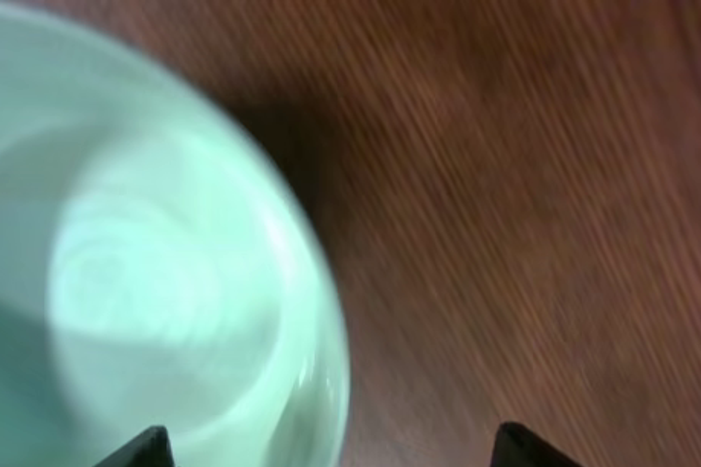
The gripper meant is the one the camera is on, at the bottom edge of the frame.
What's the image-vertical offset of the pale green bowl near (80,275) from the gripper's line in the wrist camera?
0.6 inches up.
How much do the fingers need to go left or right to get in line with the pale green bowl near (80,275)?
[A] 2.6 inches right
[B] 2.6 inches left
[B] 2.6 inches left
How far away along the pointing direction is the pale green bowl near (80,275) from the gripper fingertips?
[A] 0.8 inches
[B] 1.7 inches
[B] 1.7 inches
